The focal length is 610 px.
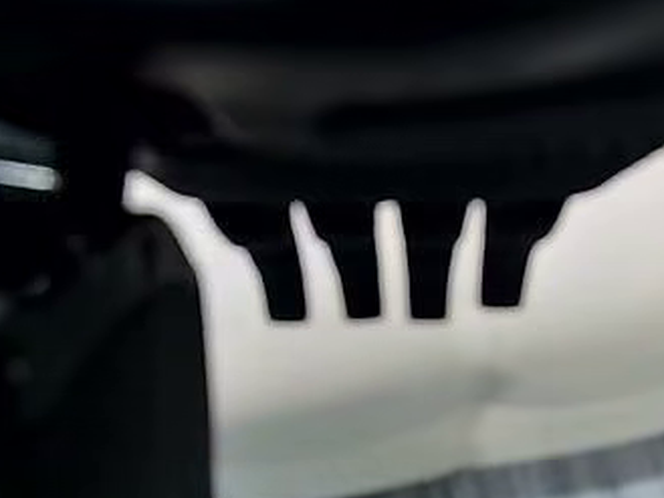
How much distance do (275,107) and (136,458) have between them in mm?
50

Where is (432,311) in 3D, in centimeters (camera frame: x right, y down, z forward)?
(2.3, 1.4, 13.8)

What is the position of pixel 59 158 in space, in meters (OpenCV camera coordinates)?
(-0.028, -0.009, 0.069)

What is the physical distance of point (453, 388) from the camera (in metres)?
0.37

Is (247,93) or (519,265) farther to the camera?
(519,265)

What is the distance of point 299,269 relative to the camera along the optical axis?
0.13 meters

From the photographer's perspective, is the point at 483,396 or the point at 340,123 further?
the point at 483,396

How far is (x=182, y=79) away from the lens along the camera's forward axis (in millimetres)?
59

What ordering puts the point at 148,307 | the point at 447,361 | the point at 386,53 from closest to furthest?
the point at 386,53, the point at 148,307, the point at 447,361

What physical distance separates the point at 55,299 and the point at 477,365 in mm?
318

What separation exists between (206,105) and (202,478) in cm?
6.2

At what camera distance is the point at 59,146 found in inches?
2.69

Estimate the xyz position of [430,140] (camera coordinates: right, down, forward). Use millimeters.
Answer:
(10, -11, 63)

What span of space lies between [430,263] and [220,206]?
42 mm

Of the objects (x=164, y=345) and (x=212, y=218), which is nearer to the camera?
(x=164, y=345)

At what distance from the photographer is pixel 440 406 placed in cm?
39.1

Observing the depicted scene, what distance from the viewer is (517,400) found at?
0.39 meters

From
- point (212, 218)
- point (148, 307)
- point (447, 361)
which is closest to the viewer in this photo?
point (148, 307)

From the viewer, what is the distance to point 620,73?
0.06 m

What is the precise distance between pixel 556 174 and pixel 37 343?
0.06 metres

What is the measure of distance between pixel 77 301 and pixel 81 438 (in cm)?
1.7

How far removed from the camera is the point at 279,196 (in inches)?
2.99

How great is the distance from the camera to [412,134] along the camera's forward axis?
0.06 metres
